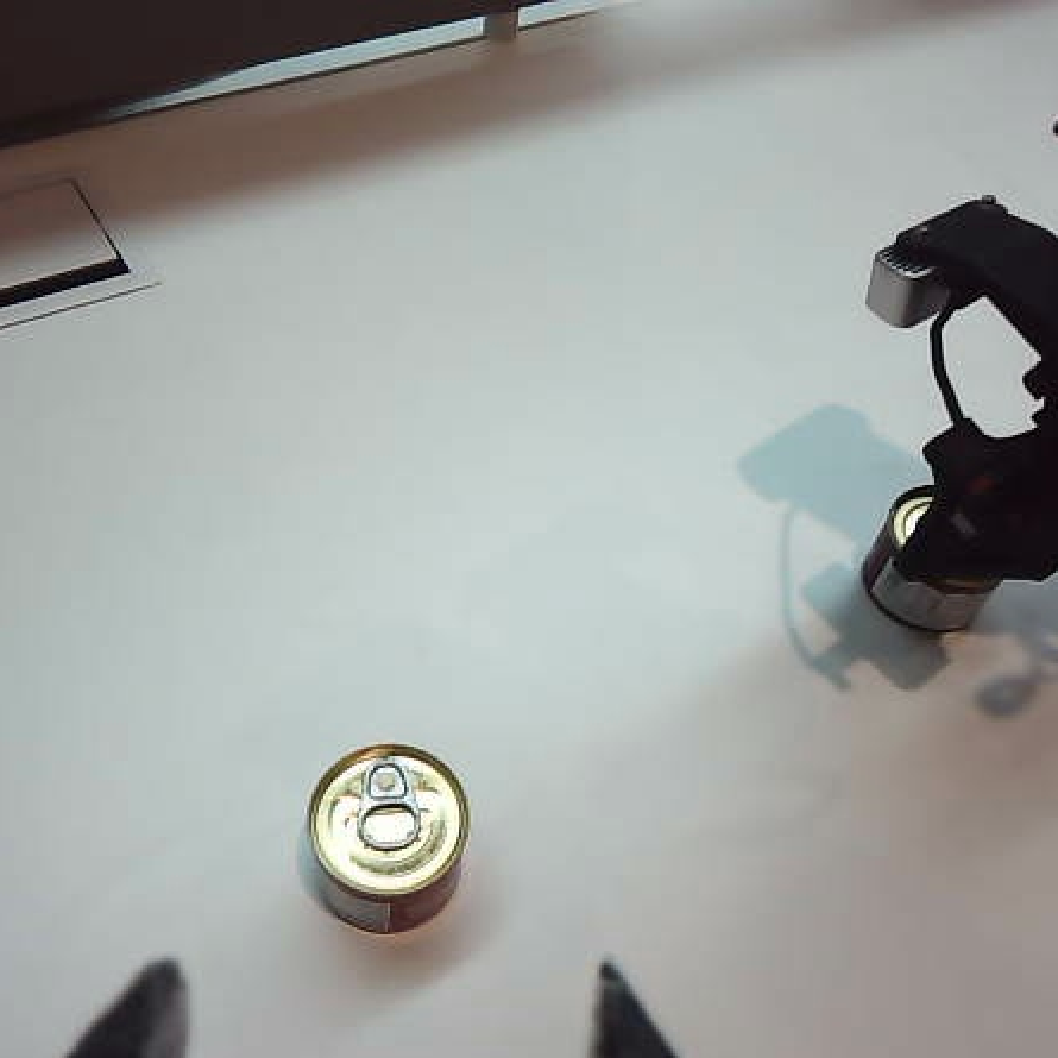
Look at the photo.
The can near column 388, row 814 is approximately 0.05 meters in width.
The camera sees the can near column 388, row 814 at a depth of 0.36 meters.
